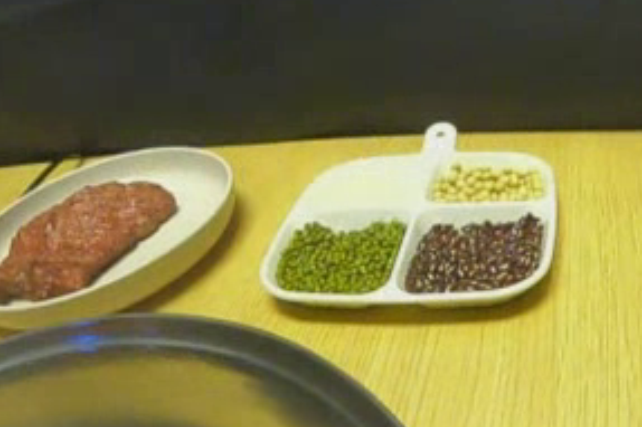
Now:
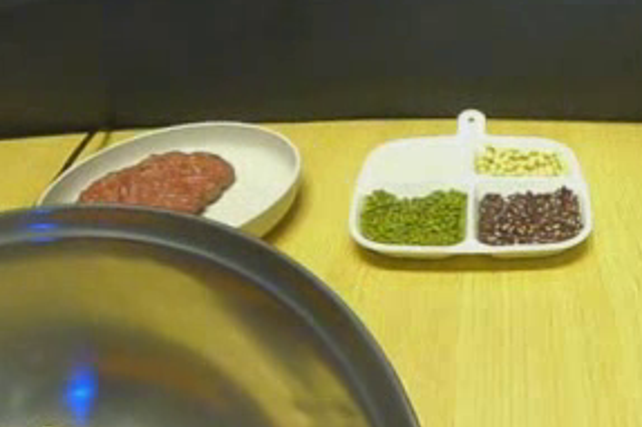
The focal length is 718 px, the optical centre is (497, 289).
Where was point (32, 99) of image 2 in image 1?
[18, 126]
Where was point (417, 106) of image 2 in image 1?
[394, 119]
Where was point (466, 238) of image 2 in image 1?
[390, 282]
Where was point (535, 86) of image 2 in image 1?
[529, 89]
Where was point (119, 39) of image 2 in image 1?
[84, 61]
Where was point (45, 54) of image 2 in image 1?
[19, 80]
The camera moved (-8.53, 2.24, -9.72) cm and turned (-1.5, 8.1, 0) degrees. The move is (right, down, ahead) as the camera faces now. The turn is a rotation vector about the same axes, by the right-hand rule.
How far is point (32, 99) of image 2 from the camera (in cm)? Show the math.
Same point in image 1: (18, 126)
Lens distortion: too large to triangulate
Depth ~ 60.1 cm
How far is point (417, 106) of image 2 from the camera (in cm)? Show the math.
Same point in image 1: (394, 119)
Lens distortion: too large to triangulate
Depth ~ 62.1 cm
